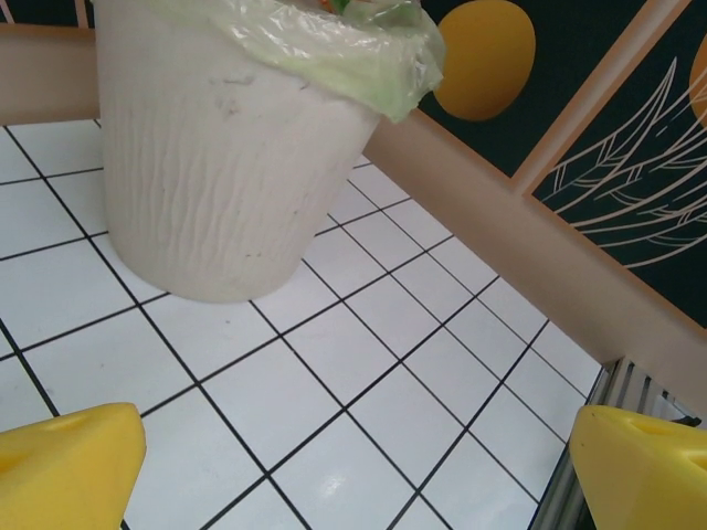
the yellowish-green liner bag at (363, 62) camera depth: 28.4 cm
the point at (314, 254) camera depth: 56.6 cm
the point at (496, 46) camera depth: 66.3 cm
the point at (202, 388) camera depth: 38.7 cm
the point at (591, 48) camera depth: 59.0 cm
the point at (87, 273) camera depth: 41.9 cm
